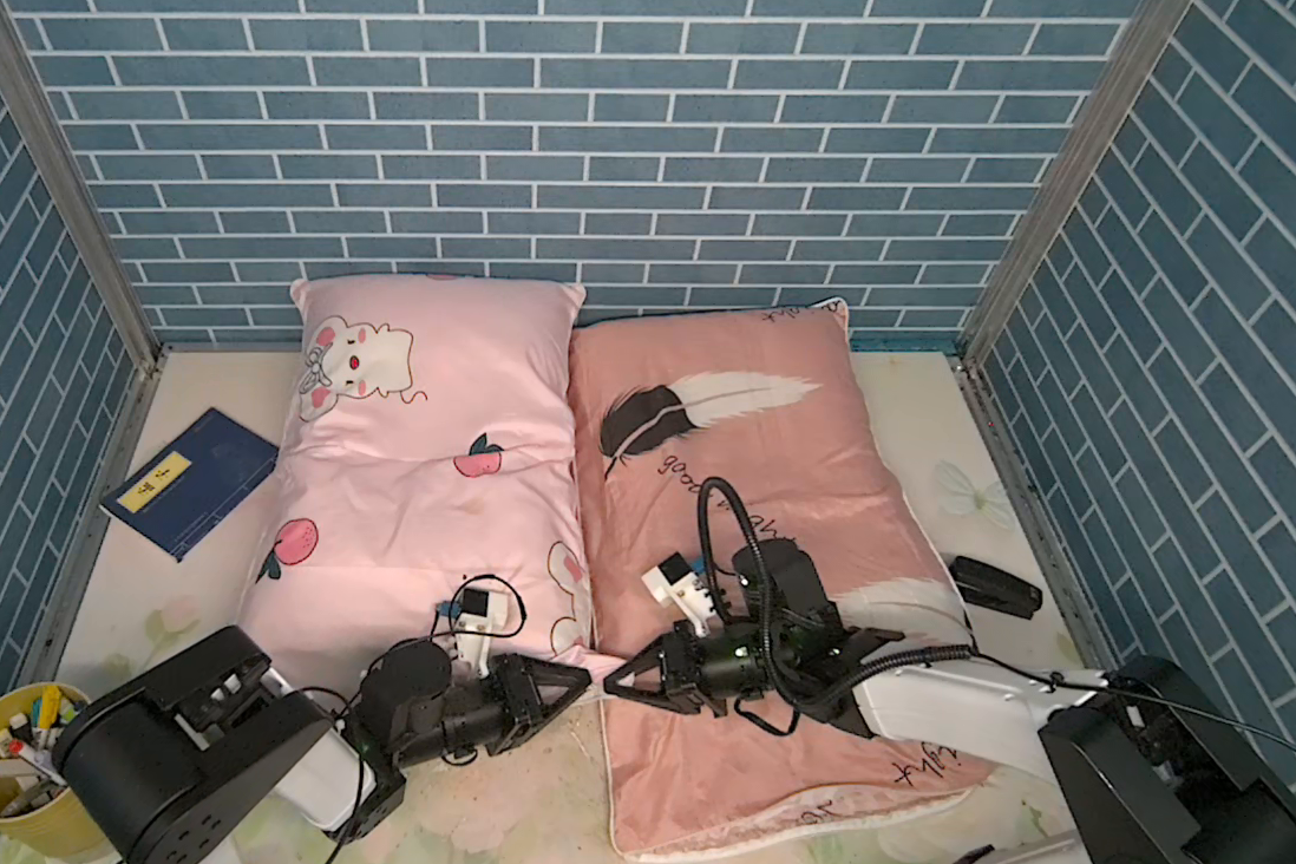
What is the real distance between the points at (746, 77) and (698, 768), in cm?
73.1
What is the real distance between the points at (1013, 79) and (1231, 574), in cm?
55.7
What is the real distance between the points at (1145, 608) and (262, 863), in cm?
94.5
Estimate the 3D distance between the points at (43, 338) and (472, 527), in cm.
56.2
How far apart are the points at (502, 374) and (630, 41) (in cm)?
39.3
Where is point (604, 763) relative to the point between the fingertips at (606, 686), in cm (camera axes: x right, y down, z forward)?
0.2, 8.5, 3.1
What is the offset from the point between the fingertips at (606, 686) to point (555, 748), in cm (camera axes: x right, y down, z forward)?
-4.7, 7.9, 5.1
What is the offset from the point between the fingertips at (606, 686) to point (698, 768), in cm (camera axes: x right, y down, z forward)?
9.1, 8.6, 1.7
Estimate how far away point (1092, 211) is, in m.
1.027
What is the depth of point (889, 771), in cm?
85.6
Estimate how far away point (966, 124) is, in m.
1.007
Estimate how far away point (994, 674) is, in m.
0.565
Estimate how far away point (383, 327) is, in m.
1.061
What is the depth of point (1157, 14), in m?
0.883
